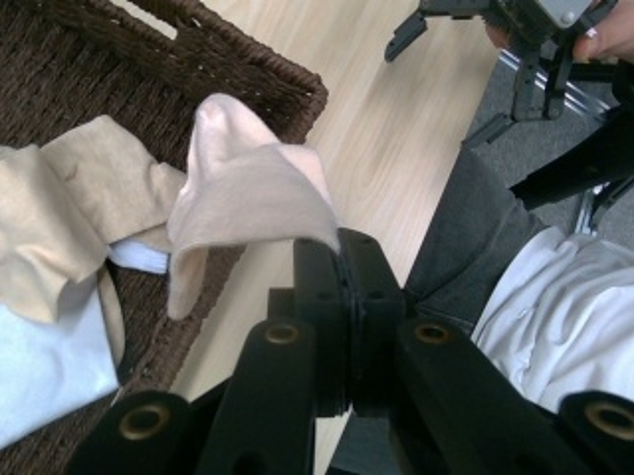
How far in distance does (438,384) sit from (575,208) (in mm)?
1456

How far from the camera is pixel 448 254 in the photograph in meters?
0.48

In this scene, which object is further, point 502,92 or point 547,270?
point 502,92

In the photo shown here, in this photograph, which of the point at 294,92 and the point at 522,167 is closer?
the point at 294,92

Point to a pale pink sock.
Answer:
[242,194]

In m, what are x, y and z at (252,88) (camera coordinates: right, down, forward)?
(-0.040, -0.093, 0.265)

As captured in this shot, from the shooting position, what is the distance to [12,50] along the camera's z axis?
0.951 feet

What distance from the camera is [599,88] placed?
1.36 m

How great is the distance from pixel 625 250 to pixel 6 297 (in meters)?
0.60

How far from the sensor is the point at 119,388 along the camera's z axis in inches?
10.96

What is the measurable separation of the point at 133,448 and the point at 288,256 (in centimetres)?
29.9

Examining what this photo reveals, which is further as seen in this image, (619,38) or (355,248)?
(619,38)

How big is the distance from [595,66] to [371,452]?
123.3 centimetres

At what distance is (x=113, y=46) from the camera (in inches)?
11.68

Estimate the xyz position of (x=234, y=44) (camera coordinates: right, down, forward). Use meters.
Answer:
(-0.045, -0.106, 0.233)

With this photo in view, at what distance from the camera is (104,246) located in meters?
0.28

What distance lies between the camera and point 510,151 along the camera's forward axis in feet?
4.09

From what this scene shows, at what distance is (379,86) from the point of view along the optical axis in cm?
39.6
